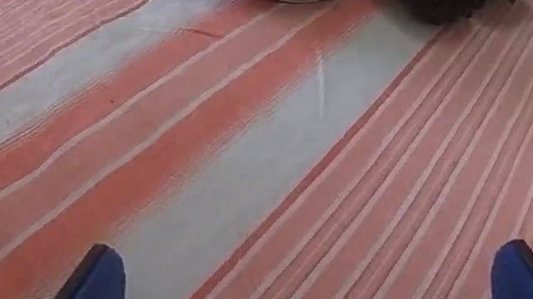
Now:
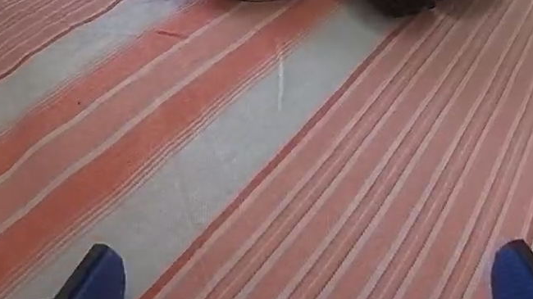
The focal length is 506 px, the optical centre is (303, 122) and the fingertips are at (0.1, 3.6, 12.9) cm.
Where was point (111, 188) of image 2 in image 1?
[148, 192]
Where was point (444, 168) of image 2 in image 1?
[485, 182]
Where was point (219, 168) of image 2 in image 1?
[261, 174]
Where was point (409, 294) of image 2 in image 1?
out of view
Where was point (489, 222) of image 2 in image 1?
[530, 237]
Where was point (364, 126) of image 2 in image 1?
[405, 136]
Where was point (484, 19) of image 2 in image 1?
[519, 30]
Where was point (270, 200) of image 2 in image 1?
[313, 209]
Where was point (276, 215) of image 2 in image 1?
[321, 224]
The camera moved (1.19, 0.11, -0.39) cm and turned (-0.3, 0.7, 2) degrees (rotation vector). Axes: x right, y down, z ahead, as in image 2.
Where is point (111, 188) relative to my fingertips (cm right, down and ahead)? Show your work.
In image 1: (148, 192)
Lens distortion: too large to triangulate
Estimated depth ≈ 14.3 cm
Right of the camera ≈ -5.8 cm
Down from the camera ≈ 2.0 cm
Offset = (right, down, depth) - fingertips = (-5.8, 2.0, 14.3) - (0.1, 3.6, 12.9) = (-5.9, -1.6, 1.4) cm
If I closed now, would that point be between the fingertips? no
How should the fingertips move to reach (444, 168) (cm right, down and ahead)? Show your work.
In image 1: (485, 182)
Lens distortion: too large to triangulate
Estimated depth ≈ 16.1 cm
Right of the camera = (x - centre x) * depth / focal length = (444 - 303) * 16.1 / 506 = 4.5 cm
Down from the camera = (y - centre y) * depth / focal length = (168 - 122) * 16.1 / 506 = 1.5 cm
Offset = (right, down, depth) - fingertips = (4.5, 1.5, 16.1) - (0.1, 3.6, 12.9) = (4.4, -2.1, 3.2) cm
If I closed now, would that point be between the fingertips? no
